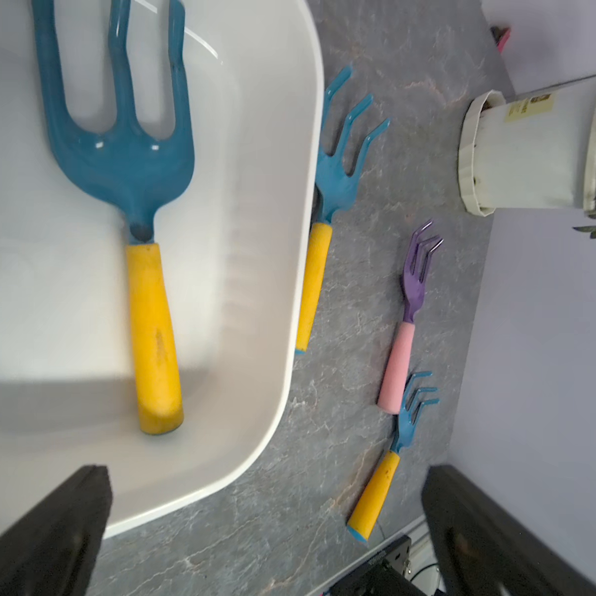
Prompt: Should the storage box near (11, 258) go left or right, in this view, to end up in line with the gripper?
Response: Right.

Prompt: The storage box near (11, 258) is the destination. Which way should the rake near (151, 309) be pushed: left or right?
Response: Left.

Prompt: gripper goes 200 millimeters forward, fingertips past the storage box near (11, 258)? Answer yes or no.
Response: Yes.

